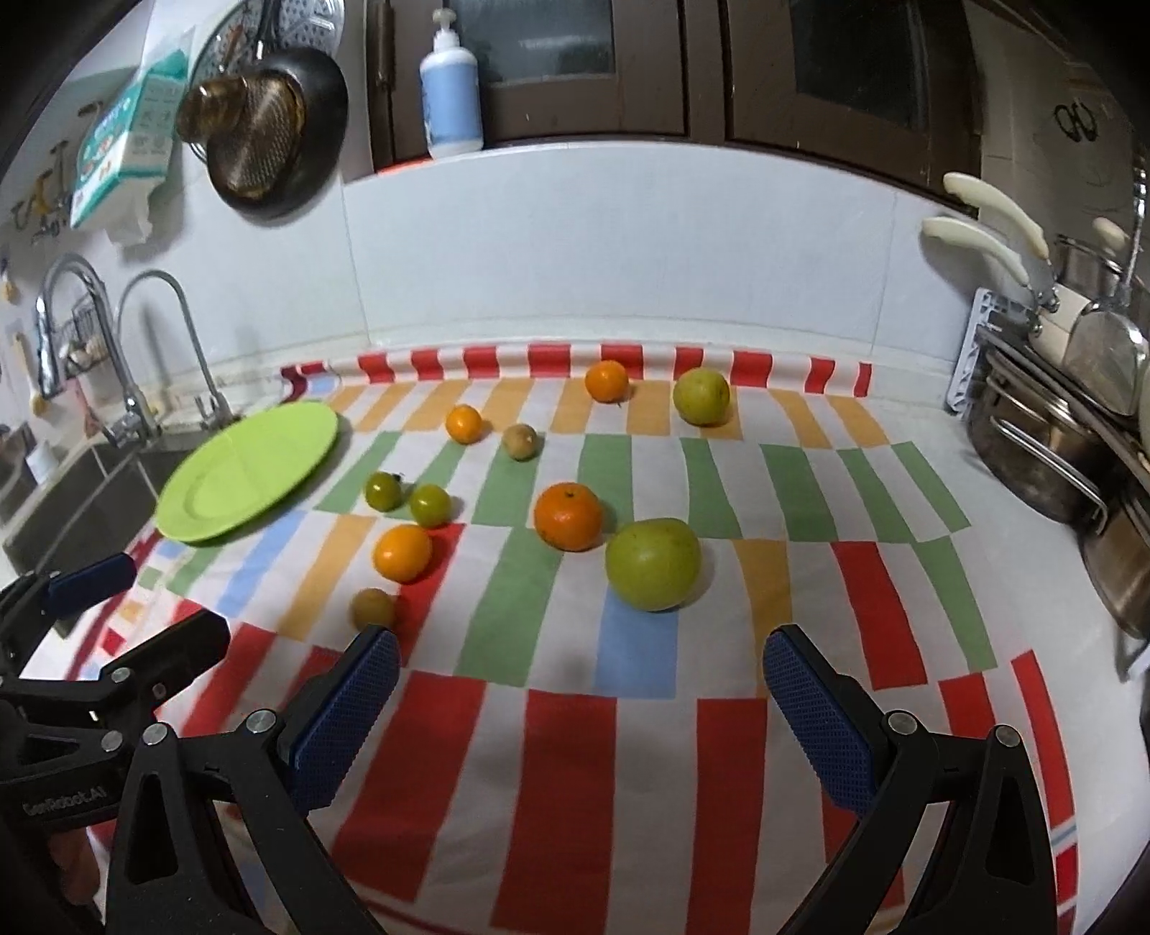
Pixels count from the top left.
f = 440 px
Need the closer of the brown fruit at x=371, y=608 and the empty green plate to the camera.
brown fruit
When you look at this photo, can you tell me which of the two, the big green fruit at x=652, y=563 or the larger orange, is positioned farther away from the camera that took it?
larger orange
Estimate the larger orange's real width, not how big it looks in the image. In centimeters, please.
4.2
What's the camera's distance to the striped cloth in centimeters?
16.2
